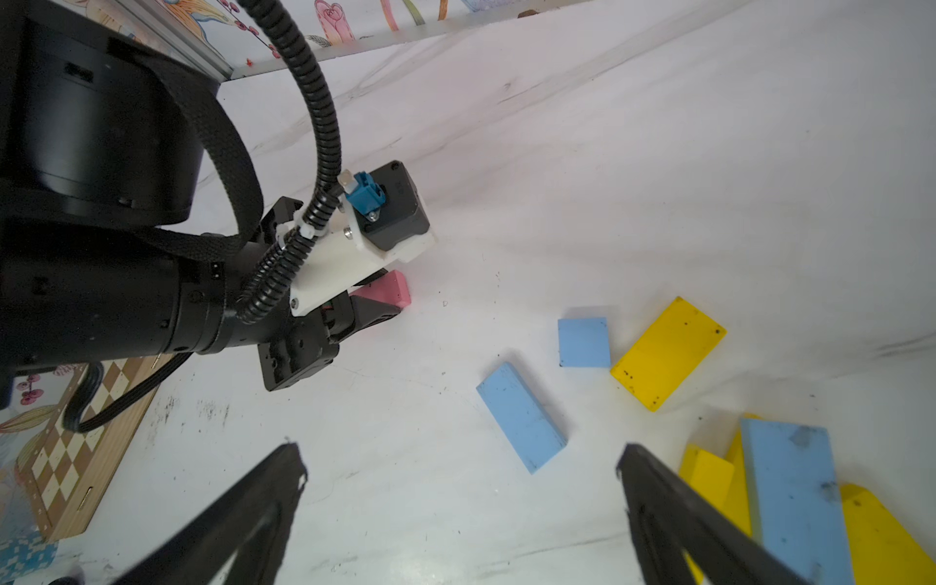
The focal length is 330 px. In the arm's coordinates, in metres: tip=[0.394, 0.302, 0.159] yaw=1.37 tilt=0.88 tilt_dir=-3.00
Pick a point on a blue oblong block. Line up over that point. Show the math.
Blue oblong block: pixel (520, 416)
Where the gripper would land: (535, 436)
Error right in the image ≈ -0.008 m
Error up in the image ≈ 0.012 m
Image right, in the arm's axes = (cos(yaw), sin(yaw)) = (cos(1.37), sin(1.37)) = (0.199, 0.980)
Image up, in the arm's axes = (-sin(yaw), cos(yaw)) = (-0.980, 0.199)
Move = error right × image right + error up × image up = -0.008 × (0.199, 0.980) + 0.012 × (-0.980, 0.199) = (-0.013, -0.005) m
New position = tip + move = (0.394, 0.302) + (-0.013, -0.005) = (0.381, 0.297) m
Distance to move = √((-0.013)² + (-0.005)²) = 0.014 m
Lined up already (within 0.02 m)? 0.014 < 0.02, so yes
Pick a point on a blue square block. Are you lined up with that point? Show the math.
Blue square block: pixel (584, 341)
Where the gripper would land: (535, 436)
Error right in the image ≈ 0.036 m
Error up in the image ≈ 0.054 m
Image right, in the arm's axes = (cos(yaw), sin(yaw)) = (cos(1.37), sin(1.37)) = (0.199, 0.980)
Image up, in the arm's axes = (-sin(yaw), cos(yaw)) = (-0.980, 0.199)
Move = error right × image right + error up × image up = 0.036 × (0.199, 0.980) + 0.054 × (-0.980, 0.199) = (-0.046, 0.046) m
New position = tip + move = (0.394, 0.302) + (-0.046, 0.046) = (0.348, 0.348) m
Distance to move = √((-0.046)² + 0.046²) = 0.065 m
Lined up (within 0.02 m)? 0.065 ≥ 0.02, so no
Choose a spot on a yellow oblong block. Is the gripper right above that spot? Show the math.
Yellow oblong block: pixel (668, 353)
Where the gripper would land: (535, 436)
Error right in the image ≈ 0.082 m
Error up in the image ≈ 0.045 m
Image right, in the arm's axes = (cos(yaw), sin(yaw)) = (cos(1.37), sin(1.37)) = (0.199, 0.980)
Image up, in the arm's axes = (-sin(yaw), cos(yaw)) = (-0.980, 0.199)
Move = error right × image right + error up × image up = 0.082 × (0.199, 0.980) + 0.045 × (-0.980, 0.199) = (-0.028, 0.089) m
New position = tip + move = (0.394, 0.302) + (-0.028, 0.089) = (0.366, 0.391) m
Distance to move = √((-0.028)² + 0.089²) = 0.093 m
Lined up (within 0.02 m)? 0.093 ≥ 0.02, so no
